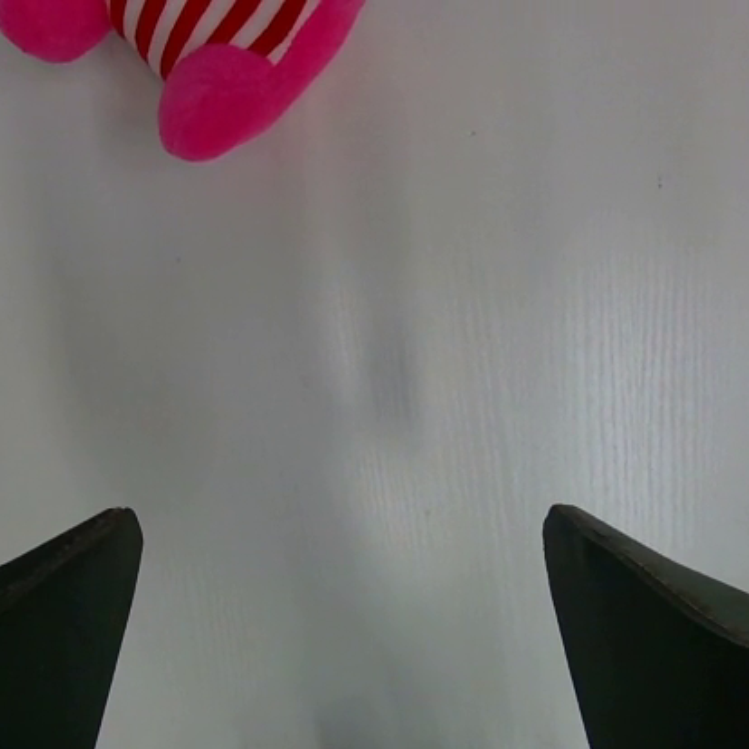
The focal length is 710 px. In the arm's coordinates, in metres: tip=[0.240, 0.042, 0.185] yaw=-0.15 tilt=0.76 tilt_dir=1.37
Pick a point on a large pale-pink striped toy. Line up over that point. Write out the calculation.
Large pale-pink striped toy: pixel (236, 62)
Where the gripper would land: (327, 437)
Gap right in the image: about -0.032 m
Gap up in the image: about 0.137 m
Image right, in the arm's axes = (cos(yaw), sin(yaw)) = (cos(-0.15), sin(-0.15)) = (0.989, -0.149)
Image up, in the arm's axes = (-sin(yaw), cos(yaw)) = (0.149, 0.989)
Move = gap right * image right + gap up * image up = -0.032 * (0.989, -0.149) + 0.137 * (0.149, 0.989) = (-0.011, 0.140) m
Goal = tip + move = (0.240, 0.042) + (-0.011, 0.140) = (0.229, 0.182) m
Length of the move = sqrt((-0.011)^2 + 0.140^2) = 0.140 m
Already lined up (within 0.02 m)? 0.140 >= 0.02, so no
